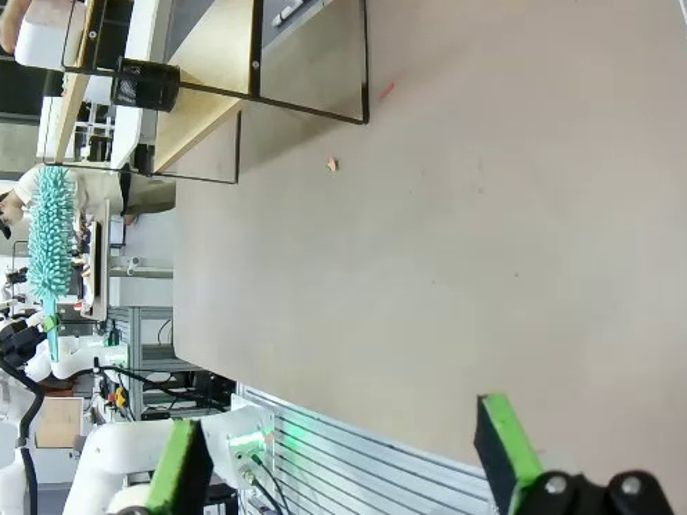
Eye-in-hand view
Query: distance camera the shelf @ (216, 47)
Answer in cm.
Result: 59.5 centimeters
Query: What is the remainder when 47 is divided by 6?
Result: 5
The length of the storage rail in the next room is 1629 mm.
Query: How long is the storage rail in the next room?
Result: The storage rail in the next room is 1629 mm long.
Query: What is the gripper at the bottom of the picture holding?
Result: nothing
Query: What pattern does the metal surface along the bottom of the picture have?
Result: parallel grooves
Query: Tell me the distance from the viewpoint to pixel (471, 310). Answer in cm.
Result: 46.2 centimeters
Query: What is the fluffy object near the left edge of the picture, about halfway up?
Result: a teal duster
